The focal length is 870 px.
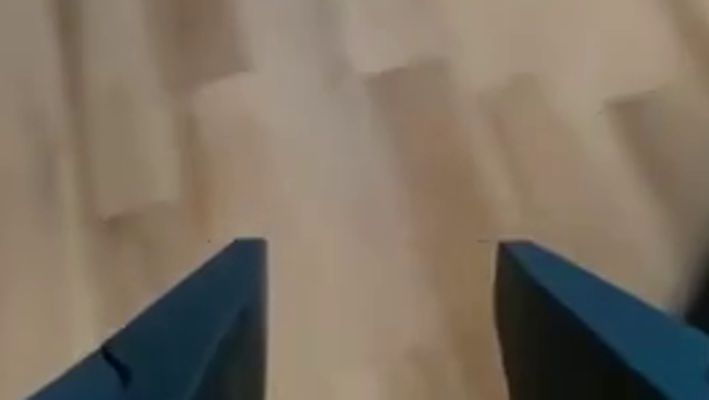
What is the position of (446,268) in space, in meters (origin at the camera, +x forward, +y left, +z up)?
(0.337, -0.035, -0.025)

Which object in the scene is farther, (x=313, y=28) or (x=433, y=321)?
(x=313, y=28)

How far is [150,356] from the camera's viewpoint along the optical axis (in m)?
0.073

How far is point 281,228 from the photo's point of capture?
34.8cm

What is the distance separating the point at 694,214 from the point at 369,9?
15.9cm

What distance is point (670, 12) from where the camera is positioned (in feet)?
1.214

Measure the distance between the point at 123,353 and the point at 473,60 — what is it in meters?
0.312

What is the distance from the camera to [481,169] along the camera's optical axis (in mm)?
351

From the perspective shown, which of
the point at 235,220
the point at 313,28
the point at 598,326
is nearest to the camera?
the point at 598,326

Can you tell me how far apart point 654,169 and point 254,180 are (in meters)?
0.159

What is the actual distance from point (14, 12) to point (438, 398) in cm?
26.3

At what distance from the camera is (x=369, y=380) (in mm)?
323

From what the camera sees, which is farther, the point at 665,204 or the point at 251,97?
the point at 251,97

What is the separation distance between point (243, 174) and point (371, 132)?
5.6 cm

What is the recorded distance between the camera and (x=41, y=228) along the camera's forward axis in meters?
0.357

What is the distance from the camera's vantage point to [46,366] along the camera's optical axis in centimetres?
33.4

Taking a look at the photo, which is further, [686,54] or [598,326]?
[686,54]

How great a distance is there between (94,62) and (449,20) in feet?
0.527

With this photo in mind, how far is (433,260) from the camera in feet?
1.109

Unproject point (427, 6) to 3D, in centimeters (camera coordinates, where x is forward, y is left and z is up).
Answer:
(38.1, -3.2, 8.6)

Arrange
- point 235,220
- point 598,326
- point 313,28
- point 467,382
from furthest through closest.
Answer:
point 313,28
point 235,220
point 467,382
point 598,326

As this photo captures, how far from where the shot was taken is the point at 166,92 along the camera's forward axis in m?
0.376

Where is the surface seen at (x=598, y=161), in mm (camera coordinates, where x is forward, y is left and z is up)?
(348, -96, 16)
